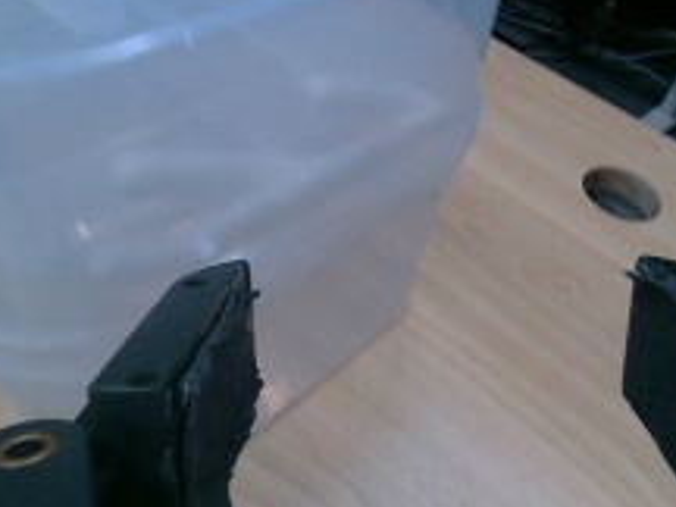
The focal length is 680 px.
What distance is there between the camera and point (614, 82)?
5.655 ft

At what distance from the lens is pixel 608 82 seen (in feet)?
5.64

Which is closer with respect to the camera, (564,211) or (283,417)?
(283,417)

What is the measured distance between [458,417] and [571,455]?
0.05 meters

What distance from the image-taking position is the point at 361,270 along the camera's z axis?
0.862 feet

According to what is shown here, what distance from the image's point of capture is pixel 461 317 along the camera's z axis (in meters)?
0.32

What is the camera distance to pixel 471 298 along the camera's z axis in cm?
32.9

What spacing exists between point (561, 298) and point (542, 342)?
0.108 feet

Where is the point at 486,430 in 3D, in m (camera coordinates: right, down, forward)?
(0.062, 0.074, 0.279)

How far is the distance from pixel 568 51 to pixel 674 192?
155.3 cm

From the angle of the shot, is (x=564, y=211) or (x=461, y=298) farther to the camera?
(x=564, y=211)

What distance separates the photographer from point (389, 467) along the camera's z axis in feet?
0.87

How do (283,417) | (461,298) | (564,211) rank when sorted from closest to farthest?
(283,417) < (461,298) < (564,211)

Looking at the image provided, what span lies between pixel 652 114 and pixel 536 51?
0.36m

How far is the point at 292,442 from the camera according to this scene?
0.875 feet

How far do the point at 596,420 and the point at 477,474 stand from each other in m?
0.06

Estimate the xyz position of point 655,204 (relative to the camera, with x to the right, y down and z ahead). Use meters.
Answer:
(0.193, -0.030, 0.400)

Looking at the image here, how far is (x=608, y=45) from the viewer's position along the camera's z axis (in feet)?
6.04

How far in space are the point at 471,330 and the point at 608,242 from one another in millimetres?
110

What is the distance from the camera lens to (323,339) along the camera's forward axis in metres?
0.27

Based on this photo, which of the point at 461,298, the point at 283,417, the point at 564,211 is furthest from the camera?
the point at 564,211

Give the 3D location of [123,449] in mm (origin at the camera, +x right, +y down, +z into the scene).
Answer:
(-21, 20, 69)
